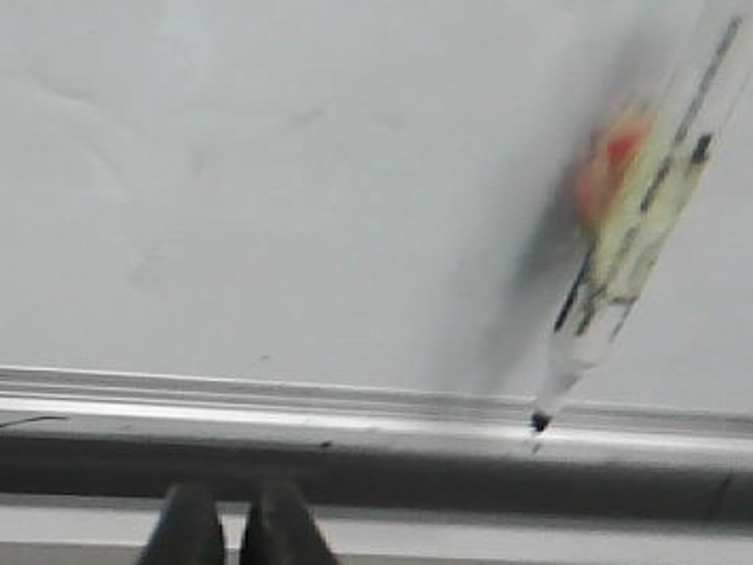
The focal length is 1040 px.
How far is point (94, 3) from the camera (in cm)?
23.3
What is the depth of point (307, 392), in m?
0.294
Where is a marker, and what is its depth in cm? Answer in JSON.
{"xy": [637, 183], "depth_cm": 25.2}
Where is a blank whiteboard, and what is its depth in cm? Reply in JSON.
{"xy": [223, 87], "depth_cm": 24.7}
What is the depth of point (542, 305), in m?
0.291
